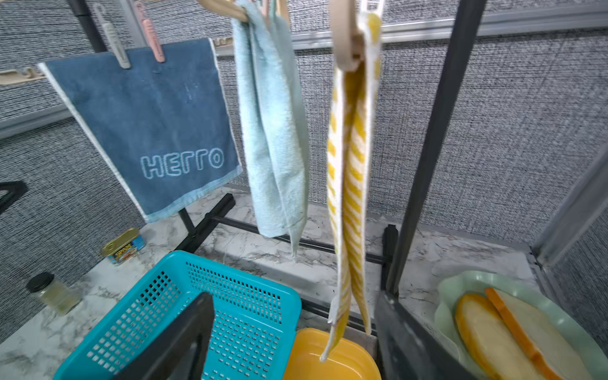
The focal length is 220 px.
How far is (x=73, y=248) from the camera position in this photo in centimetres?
62.5

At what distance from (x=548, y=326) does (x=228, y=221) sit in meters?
0.73

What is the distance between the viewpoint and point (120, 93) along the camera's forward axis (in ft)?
1.13

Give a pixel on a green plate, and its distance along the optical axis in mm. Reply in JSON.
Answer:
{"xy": [461, 280], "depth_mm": 468}

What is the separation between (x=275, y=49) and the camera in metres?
0.20

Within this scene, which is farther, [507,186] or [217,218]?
[217,218]

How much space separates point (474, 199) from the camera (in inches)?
23.42

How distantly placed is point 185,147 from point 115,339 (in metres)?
0.37

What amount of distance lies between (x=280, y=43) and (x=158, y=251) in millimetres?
696

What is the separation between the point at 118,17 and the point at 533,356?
1.20m

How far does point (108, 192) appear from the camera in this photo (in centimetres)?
68.3

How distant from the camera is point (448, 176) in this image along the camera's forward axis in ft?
1.93

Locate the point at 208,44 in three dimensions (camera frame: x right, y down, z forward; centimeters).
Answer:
(-18.9, -26.8, 40.7)

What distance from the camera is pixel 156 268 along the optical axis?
1.568ft

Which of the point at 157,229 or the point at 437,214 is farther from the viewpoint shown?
the point at 157,229

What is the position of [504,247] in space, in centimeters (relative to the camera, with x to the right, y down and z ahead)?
(52.2, 13.9, 58.7)

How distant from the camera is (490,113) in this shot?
1.586ft
